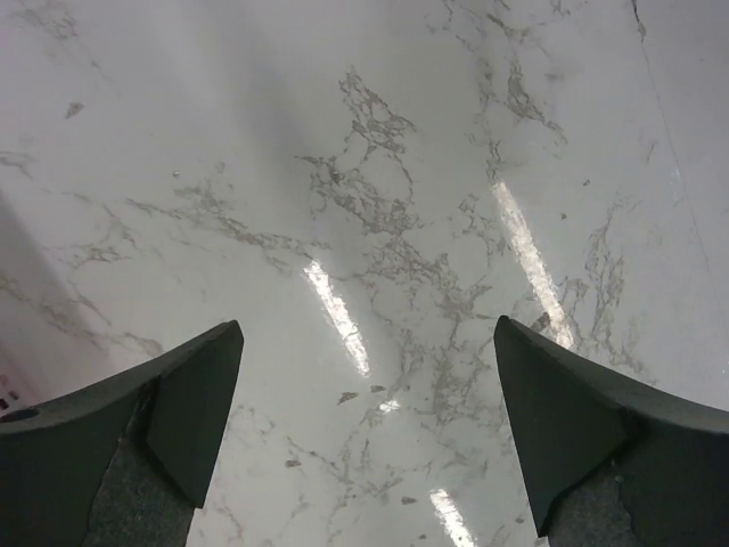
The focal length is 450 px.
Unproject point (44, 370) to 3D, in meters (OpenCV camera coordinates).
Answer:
(-0.205, 0.060, 0.278)

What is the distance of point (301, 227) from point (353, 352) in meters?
0.084

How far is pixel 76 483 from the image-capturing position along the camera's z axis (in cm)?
6.7

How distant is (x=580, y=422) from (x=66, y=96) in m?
0.285

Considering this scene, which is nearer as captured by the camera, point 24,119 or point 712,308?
point 24,119

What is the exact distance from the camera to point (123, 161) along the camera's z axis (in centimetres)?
24.8

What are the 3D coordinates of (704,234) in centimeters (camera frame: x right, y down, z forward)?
(20.2, -2.5, 26.7)

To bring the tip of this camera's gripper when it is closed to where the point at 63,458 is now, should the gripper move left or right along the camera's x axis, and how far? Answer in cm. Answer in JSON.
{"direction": "left", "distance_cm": 4.3}

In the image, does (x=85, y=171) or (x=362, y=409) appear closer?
(x=85, y=171)

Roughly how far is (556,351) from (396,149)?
0.544ft

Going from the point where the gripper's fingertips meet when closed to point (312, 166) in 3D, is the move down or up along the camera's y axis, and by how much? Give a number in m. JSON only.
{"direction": "up", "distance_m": 0.080}

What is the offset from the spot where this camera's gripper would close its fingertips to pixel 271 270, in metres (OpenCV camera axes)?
(-0.057, -0.021, 0.117)

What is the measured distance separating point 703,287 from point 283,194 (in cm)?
26.4

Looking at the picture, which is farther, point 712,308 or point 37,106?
point 712,308

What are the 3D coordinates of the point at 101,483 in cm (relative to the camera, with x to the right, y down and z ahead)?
(-4.5, 3.5, 7.4)

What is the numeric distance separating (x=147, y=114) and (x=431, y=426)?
25.4 cm

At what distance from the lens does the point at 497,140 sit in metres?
0.251

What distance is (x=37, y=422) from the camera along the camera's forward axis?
2.59 inches

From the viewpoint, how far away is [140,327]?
27.3 centimetres

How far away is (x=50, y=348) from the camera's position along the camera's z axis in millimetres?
274

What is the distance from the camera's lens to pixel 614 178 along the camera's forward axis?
257 mm

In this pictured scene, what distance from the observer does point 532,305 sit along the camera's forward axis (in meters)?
0.276

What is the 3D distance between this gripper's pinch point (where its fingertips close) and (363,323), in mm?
127

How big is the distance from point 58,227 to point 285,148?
140 mm

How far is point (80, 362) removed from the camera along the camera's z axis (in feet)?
0.910
